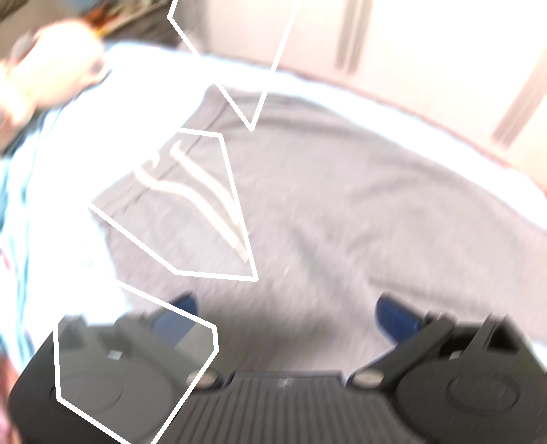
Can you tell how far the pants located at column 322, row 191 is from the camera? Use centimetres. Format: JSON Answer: {"estimate_cm": 36.9}
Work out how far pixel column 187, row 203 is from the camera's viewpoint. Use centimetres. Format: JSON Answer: {"estimate_cm": 35.4}
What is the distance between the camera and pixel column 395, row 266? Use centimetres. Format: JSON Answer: {"estimate_cm": 32.0}
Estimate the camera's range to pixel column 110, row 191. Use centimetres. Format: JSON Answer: {"estimate_cm": 35.1}
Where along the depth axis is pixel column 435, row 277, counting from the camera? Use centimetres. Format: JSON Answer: {"estimate_cm": 30.9}
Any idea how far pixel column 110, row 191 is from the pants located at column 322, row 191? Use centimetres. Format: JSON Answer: {"estimate_cm": 29.9}
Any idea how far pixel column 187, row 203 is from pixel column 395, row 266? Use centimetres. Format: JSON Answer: {"estimate_cm": 27.6}
